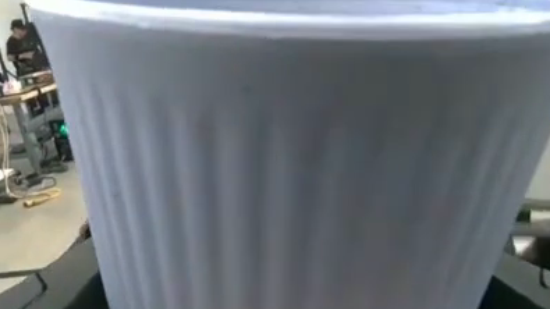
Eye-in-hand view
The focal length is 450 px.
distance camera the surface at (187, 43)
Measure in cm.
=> The camera is 4.3 cm from the surface at (187, 43).
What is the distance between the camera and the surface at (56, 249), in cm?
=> 276.4 cm.
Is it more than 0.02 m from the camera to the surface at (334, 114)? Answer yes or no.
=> yes
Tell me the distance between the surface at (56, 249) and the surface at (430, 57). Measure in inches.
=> Straight line: 123.3 in.
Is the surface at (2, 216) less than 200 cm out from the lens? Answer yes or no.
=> no
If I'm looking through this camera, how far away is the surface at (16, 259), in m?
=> Looks like 2.699 m.
